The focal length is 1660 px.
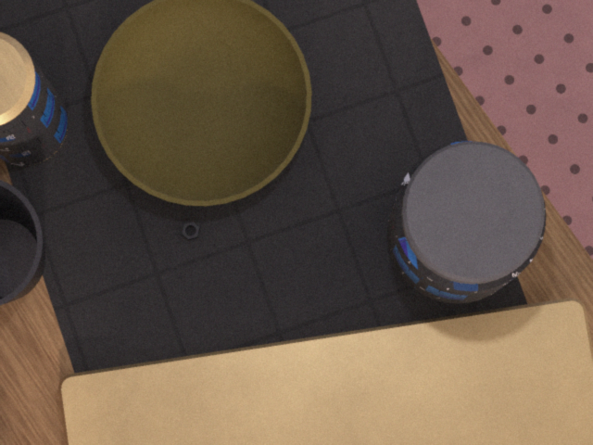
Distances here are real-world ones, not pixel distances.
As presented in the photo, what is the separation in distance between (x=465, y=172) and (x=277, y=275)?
0.159m

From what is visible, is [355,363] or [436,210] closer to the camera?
[436,210]

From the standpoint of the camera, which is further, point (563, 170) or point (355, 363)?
point (563, 170)

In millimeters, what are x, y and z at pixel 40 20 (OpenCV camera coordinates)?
(-158, -124, 1023)

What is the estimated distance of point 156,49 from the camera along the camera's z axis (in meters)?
1.011

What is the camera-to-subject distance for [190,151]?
1008 mm

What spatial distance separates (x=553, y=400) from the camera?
38.59 inches

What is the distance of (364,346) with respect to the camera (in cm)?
98.5

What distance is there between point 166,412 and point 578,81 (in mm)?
1034

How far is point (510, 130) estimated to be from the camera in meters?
1.888

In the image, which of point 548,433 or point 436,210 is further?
point 548,433

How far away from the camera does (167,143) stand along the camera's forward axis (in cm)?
100.9

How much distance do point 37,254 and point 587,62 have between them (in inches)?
43.54

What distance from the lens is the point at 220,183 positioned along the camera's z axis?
997mm

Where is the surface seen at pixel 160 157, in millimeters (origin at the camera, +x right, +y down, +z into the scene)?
(-82, -40, 1005)

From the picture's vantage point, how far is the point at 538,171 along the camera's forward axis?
1.882 m

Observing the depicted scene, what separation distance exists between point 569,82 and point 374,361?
98.0 cm

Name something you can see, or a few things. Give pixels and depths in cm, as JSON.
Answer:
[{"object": "bowl", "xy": [201, 99], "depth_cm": 101.2}]
